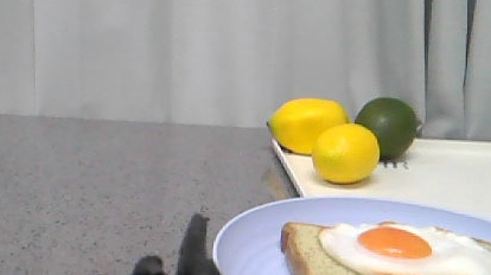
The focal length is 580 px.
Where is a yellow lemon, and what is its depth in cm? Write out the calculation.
Location: (295, 125)
Endpoints: (280, 142), (329, 100)
Size in the image = sqrt((329 - 280)^2 + (142 - 100)^2) = 65 px
Actual size: about 7.1 cm
Distance = focal length * actual size / size in the image = 580 * 7.1 / 65 = 63.4 cm
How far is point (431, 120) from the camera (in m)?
0.789
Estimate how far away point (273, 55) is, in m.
0.772
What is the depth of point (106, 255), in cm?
39.7
